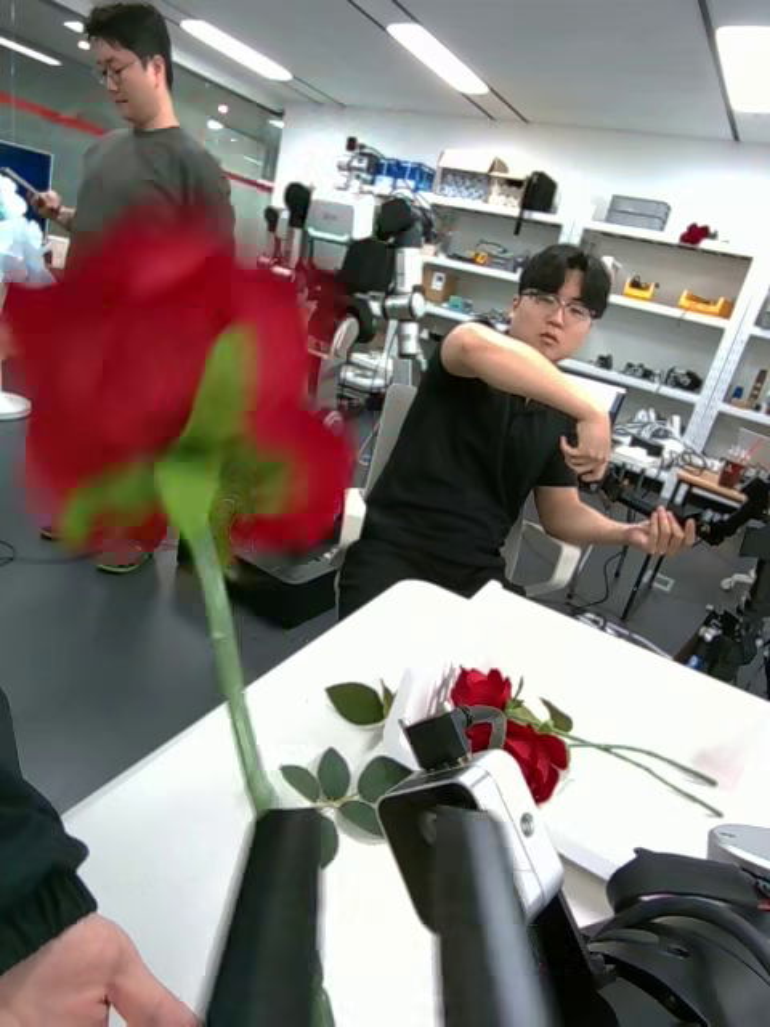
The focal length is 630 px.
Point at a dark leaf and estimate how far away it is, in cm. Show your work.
Location: (336, 779)
Opposite edges: (318, 779), (348, 768)
Size in pixels = √((348 − 318)² + (779 − 768)²) = 32 px
True size ≈ 3.2 cm
Depth = focal length × true size ÷ size in pixels = 630 × 3.2 ÷ 32 = 63.0 cm
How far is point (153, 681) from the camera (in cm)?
179.6
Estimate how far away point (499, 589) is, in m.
0.809
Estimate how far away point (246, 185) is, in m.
5.872
